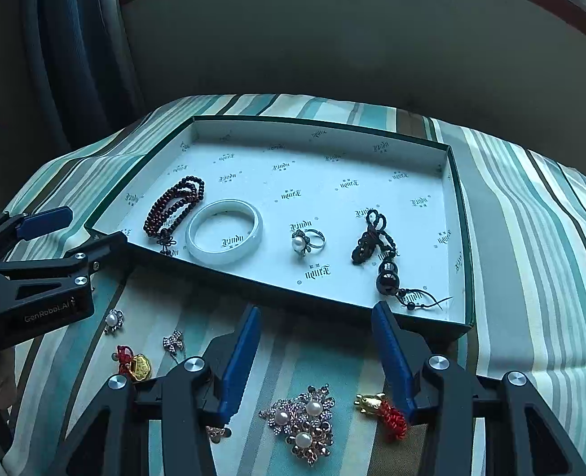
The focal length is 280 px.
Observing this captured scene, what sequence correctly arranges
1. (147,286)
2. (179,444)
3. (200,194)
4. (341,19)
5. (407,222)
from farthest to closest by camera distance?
(341,19) > (200,194) > (407,222) > (147,286) > (179,444)

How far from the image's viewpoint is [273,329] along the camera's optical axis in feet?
0.601

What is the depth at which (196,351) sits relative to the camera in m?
0.175

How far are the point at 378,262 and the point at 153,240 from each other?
0.206m

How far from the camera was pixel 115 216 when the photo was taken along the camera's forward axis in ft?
0.837

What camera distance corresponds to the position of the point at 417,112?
64.0cm

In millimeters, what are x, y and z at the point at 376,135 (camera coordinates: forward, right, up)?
(286, 92, 117)

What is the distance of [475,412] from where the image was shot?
5.5 centimetres

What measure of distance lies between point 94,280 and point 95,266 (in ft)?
0.371

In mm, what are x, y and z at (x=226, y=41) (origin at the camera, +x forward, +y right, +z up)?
(619, -202, 557)

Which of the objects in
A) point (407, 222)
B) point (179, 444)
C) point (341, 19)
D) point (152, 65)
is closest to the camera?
point (179, 444)

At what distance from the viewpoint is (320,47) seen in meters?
0.583

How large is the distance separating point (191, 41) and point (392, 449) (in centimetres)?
95.6

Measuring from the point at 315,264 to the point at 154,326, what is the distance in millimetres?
139

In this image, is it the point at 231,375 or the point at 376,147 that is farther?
the point at 376,147

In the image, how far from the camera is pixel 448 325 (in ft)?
0.453

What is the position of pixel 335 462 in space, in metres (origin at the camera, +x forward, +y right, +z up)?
(0.122, 0.022, -0.133)

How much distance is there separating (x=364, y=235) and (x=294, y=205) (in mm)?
76

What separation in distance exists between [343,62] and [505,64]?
439 mm

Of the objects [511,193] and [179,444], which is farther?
[511,193]

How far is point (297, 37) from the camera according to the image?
0.573 metres

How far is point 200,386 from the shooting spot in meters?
0.070

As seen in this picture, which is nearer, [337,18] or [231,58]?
[337,18]
